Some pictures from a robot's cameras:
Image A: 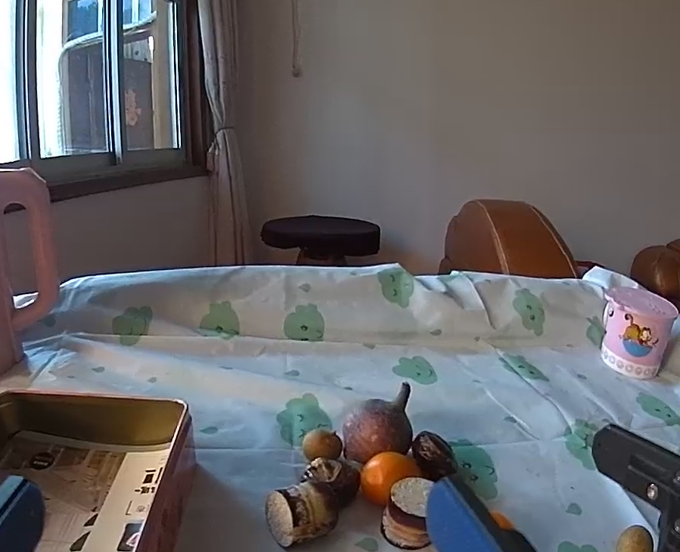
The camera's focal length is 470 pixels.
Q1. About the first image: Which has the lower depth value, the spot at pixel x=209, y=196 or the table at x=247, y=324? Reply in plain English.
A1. It's the table at x=247, y=324.

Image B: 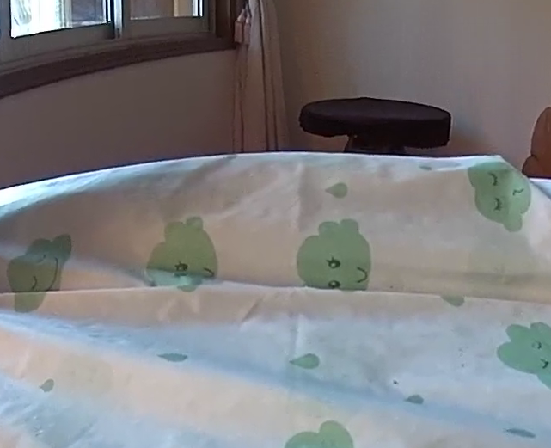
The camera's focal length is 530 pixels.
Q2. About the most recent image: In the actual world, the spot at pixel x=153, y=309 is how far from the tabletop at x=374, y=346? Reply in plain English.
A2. Estimated: 12.1 centimeters.

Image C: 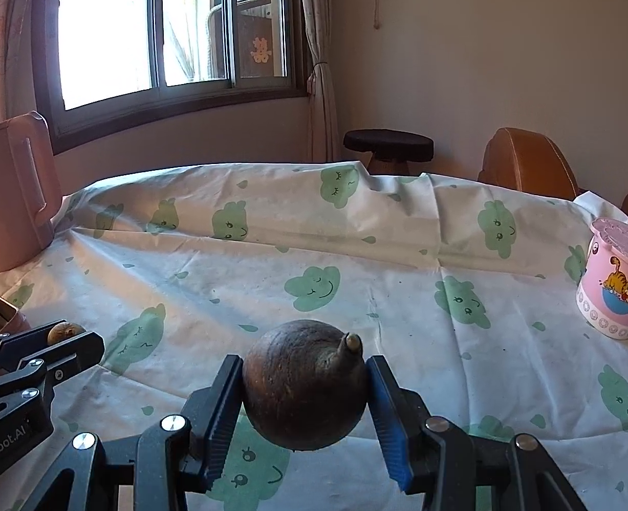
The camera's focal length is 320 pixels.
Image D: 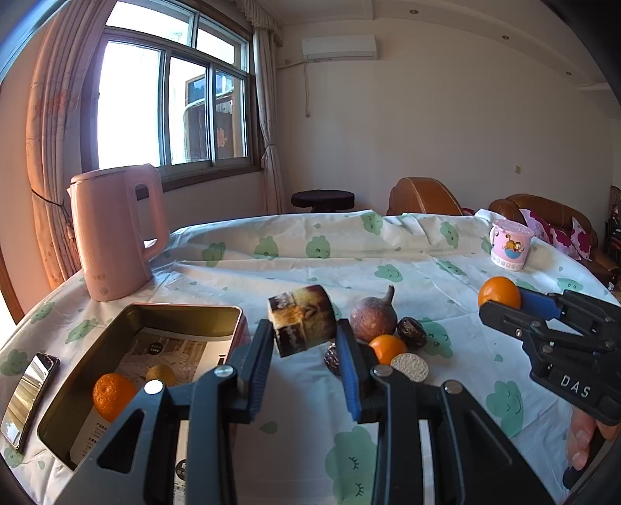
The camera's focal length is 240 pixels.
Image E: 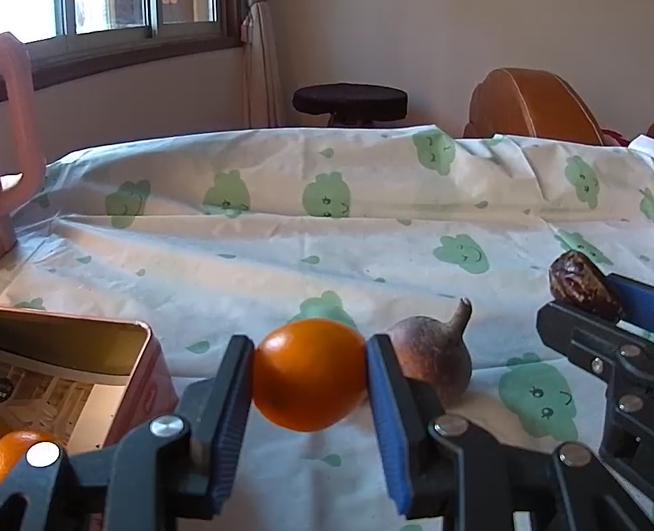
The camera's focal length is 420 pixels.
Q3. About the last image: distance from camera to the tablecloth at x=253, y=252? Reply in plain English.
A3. Looks like 31.8 centimeters.

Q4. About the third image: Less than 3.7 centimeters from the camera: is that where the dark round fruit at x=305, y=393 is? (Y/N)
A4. N

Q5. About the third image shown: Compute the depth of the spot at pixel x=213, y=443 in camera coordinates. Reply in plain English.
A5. About 6.6 centimeters from the camera.

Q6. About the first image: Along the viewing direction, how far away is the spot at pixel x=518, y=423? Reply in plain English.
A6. It's about 36.3 centimeters away.

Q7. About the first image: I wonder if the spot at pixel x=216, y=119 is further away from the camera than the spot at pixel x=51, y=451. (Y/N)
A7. Y

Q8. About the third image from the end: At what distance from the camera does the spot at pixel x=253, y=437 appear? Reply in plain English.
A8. Estimated at 14.3 centimeters.

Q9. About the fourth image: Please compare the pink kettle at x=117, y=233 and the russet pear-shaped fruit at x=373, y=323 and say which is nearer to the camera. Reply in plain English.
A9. I'd say the russet pear-shaped fruit.

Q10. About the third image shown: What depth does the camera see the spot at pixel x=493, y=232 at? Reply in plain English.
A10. About 28.1 centimeters from the camera.

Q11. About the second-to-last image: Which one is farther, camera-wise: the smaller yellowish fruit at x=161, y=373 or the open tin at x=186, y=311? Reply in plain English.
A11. Farther: the open tin

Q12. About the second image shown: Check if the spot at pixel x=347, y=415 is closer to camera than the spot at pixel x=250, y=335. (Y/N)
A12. Y

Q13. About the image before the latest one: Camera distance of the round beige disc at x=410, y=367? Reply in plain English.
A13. Approximately 16.0 centimeters.

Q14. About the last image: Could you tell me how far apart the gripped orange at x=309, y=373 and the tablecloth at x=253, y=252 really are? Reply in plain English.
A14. 21.9 centimeters

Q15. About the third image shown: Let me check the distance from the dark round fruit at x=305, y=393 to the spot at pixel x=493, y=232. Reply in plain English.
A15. That's roughly 27.4 centimeters.

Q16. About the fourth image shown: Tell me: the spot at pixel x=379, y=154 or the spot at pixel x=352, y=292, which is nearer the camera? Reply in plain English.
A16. the spot at pixel x=352, y=292

